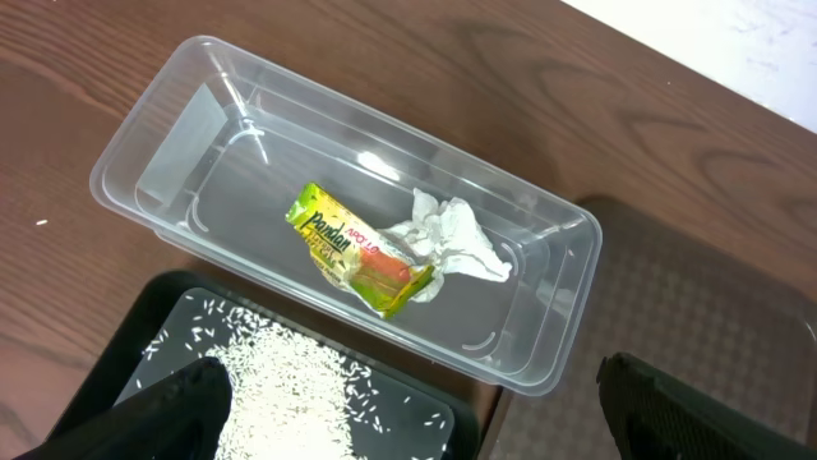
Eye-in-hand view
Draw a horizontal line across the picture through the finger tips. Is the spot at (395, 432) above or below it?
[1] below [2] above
[1]
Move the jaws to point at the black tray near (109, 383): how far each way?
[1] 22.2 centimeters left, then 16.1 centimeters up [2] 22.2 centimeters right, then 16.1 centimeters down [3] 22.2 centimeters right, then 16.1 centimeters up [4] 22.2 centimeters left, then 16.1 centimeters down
[4]
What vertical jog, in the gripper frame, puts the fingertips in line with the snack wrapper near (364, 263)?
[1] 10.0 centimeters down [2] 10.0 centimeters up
[1]
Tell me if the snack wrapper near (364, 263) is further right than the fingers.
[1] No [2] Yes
[1]
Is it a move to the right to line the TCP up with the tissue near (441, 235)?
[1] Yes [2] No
[1]
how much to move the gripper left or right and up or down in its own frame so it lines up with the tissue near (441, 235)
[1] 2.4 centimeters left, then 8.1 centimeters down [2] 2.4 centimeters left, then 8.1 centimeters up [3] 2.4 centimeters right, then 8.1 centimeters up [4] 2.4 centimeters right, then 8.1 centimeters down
[4]
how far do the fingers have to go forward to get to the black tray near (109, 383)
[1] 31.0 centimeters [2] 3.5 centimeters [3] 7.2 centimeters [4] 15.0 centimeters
[4]
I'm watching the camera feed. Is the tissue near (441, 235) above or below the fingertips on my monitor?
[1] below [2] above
[2]
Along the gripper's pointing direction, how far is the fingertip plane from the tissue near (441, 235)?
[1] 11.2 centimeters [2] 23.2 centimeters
[2]
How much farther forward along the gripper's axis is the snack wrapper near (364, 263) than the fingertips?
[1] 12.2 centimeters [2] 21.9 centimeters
[2]
